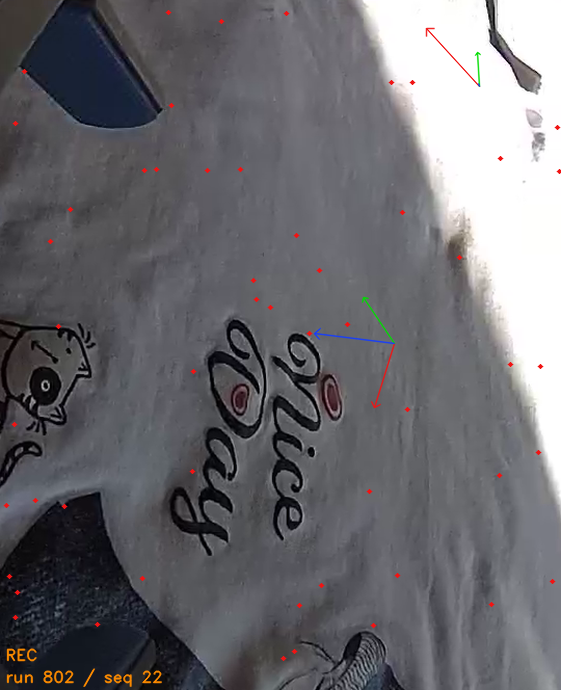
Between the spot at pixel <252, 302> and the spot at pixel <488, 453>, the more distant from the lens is the spot at pixel <488, 453>.
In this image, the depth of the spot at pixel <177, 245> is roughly 21.8 cm.
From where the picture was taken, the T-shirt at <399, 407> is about 27.4 cm away.
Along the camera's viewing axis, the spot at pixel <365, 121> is 29.8 cm out.
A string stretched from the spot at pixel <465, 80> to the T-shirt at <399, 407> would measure 18.6 cm.
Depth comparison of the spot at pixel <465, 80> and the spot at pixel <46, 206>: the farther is the spot at pixel <465, 80>.
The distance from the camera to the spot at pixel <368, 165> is 29.4 cm.
